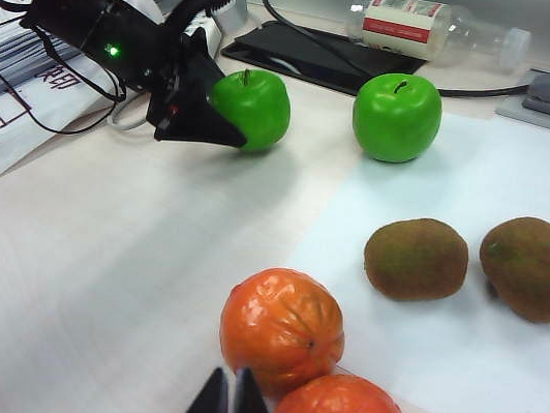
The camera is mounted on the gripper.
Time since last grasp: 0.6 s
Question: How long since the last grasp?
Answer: It has been 0.6 s since the last grasp.

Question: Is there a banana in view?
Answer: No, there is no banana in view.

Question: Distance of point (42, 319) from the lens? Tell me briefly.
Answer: Roughly 15.2 inches.

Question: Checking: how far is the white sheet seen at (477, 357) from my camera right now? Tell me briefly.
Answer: The depth is 12.2 inches.

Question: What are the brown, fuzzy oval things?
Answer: Kiwifruit

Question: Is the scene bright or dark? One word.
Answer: Bright

